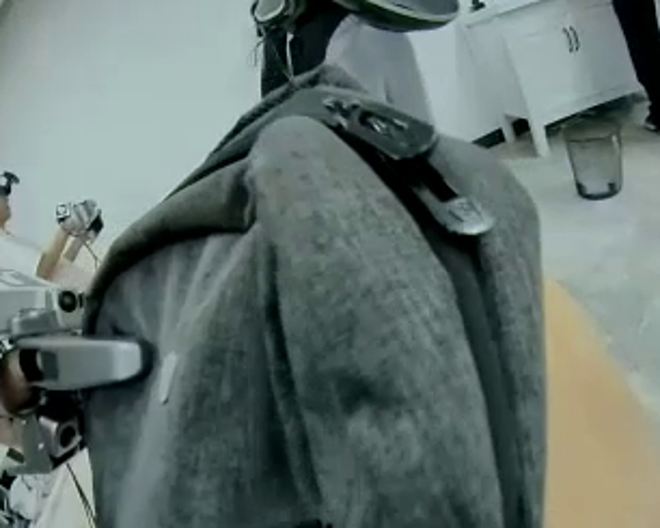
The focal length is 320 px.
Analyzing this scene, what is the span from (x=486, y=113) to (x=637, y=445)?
204.8 centimetres

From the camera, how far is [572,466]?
184mm

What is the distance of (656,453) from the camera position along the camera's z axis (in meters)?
0.14

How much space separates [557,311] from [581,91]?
1.61 m

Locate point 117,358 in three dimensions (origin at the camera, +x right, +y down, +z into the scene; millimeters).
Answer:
(-124, 45, 176)

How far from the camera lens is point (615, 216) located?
88.0 centimetres

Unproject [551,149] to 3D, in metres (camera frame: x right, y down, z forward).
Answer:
(1.067, -0.662, 1.479)

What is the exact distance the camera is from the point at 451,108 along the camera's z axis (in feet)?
6.00

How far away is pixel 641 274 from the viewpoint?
659mm

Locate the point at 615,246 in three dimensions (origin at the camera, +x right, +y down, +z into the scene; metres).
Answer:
(0.850, -0.118, 0.788)

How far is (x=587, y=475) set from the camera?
0.558 feet

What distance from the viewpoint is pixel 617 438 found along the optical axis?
0.17m

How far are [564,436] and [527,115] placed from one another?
1683 millimetres

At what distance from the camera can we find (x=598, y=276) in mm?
751

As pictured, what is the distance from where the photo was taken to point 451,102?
1809mm

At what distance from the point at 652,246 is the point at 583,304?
0.32 metres
